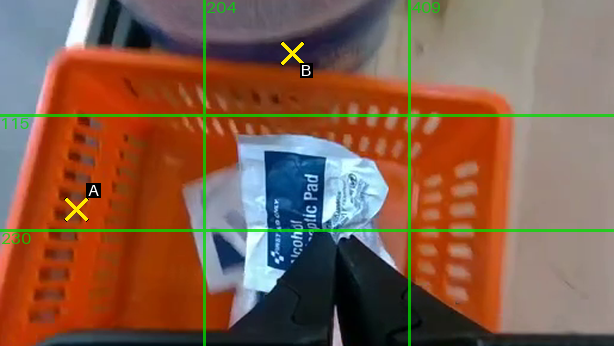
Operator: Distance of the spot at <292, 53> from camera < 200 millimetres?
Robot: Yes.
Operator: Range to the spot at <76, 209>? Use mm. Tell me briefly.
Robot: Somewhere near 137 millimetres.
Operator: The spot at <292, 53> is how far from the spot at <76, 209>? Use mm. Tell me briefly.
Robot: Roughly 94 millimetres in a straight line.
